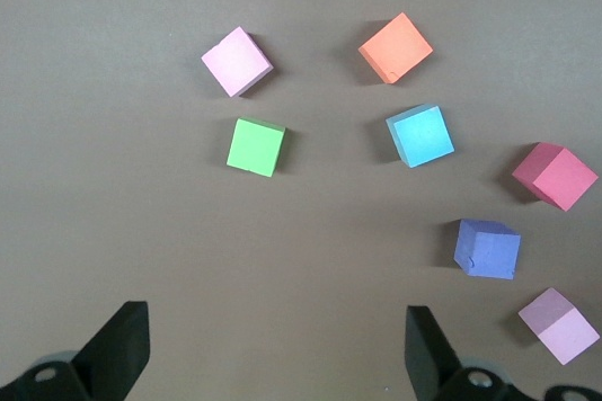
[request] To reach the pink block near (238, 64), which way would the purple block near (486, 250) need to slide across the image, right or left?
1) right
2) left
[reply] 2
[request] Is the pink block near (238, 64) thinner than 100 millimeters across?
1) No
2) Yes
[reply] 2
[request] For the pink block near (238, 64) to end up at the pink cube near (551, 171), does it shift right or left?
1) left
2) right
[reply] 2
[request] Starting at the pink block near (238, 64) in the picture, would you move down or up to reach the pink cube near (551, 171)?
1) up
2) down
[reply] 2
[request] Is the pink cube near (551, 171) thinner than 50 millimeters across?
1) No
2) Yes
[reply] 1
